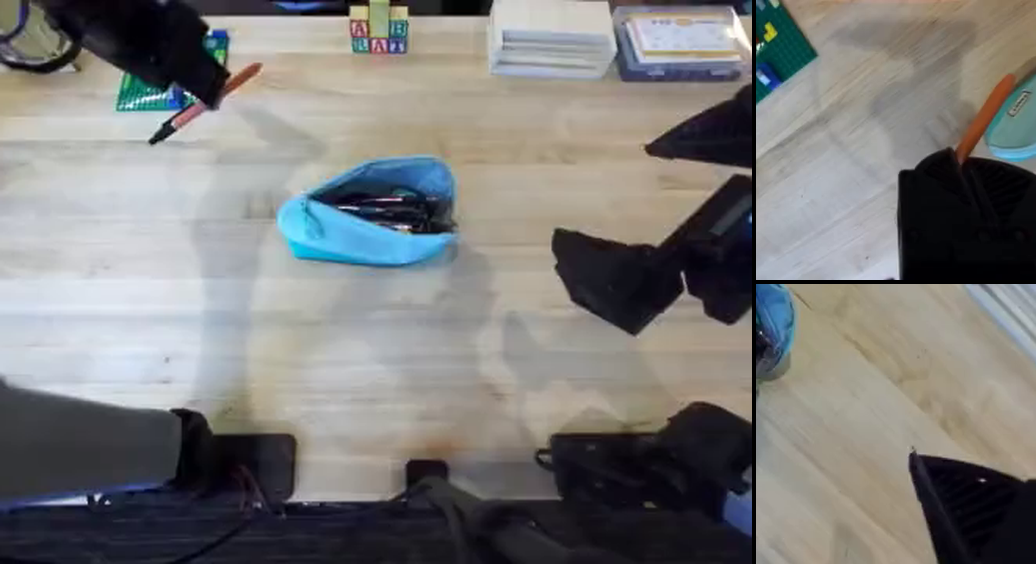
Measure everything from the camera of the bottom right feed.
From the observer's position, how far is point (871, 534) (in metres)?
0.453

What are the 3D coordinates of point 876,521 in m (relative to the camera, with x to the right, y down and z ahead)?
(-0.022, 0.103, 0.458)

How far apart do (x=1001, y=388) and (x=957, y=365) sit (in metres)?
0.063

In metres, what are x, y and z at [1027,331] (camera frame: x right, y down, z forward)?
(0.162, -0.118, 0.594)

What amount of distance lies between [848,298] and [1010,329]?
21.8 cm

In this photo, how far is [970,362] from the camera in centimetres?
56.1

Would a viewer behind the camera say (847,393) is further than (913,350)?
No

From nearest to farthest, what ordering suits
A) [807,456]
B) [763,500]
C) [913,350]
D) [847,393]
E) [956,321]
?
[763,500] → [807,456] → [847,393] → [913,350] → [956,321]

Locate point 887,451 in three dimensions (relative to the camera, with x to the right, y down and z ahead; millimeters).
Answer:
(-10, 30, 484)

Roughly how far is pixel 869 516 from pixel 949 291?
30.6 centimetres

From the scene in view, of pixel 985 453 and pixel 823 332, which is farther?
pixel 985 453

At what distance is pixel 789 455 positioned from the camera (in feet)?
1.433

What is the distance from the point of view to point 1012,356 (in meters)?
0.591

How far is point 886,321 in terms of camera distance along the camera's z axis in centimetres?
52.7

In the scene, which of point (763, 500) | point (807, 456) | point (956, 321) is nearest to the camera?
point (763, 500)

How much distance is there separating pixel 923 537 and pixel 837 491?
0.105m

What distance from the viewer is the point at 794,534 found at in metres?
0.420

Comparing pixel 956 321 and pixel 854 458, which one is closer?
pixel 854 458

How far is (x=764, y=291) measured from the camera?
1.252 ft

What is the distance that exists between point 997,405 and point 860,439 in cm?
18.5

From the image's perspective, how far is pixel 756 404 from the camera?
0.435 m

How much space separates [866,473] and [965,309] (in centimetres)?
25.8

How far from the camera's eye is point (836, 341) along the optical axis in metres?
0.492
